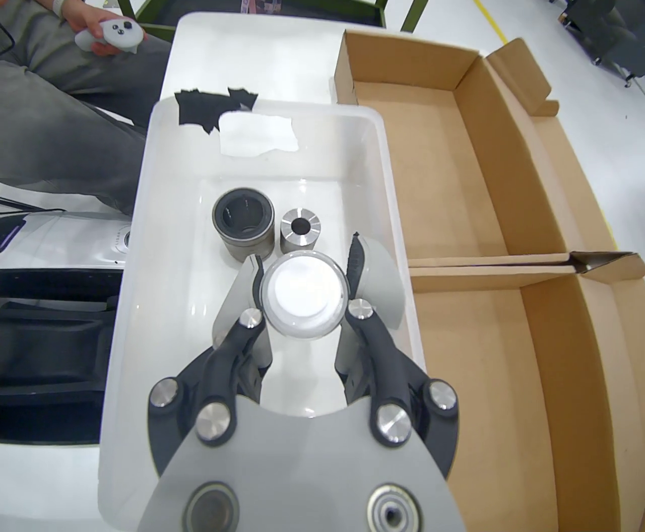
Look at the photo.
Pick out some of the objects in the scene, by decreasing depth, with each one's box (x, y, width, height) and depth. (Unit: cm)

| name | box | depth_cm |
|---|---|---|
| open cardboard box | [335, 31, 310, 501] | 28.2 |
| white plastic bin | [99, 98, 325, 432] | 24.6 |
| metal cylinder with hole | [212, 188, 63, 74] | 24.2 |
| metal cylinder with hole | [280, 208, 40, 46] | 23.5 |

